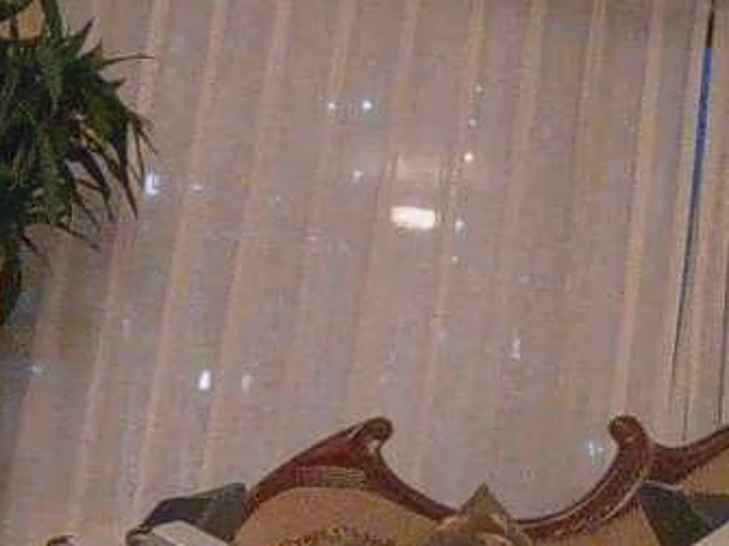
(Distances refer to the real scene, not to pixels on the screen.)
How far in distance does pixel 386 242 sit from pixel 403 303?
191 millimetres

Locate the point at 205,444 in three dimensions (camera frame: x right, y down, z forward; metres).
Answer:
(-0.467, 0.510, 2.540)

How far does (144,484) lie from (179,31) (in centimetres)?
137.0

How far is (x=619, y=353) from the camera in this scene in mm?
2552

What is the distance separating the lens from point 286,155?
8.623 feet

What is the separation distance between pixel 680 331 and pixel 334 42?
4.539 ft

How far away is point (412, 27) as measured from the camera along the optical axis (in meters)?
2.67

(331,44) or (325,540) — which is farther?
(331,44)

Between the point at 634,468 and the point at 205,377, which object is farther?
the point at 205,377

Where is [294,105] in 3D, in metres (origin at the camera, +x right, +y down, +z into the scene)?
(-0.209, -0.508, 2.646)

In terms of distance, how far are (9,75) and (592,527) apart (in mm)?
1580

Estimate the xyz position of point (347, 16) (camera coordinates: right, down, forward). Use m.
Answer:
(-0.051, -0.789, 2.674)

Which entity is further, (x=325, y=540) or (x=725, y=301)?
(x=725, y=301)

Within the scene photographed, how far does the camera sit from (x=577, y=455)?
2.53 metres

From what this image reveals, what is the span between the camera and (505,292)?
2.57 meters

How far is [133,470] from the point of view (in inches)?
99.66

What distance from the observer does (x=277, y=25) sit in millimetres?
2676

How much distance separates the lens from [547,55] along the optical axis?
8.697 ft

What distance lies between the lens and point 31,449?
8.309ft

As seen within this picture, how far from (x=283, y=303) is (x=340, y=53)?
0.79 meters

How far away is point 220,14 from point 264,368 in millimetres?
1097
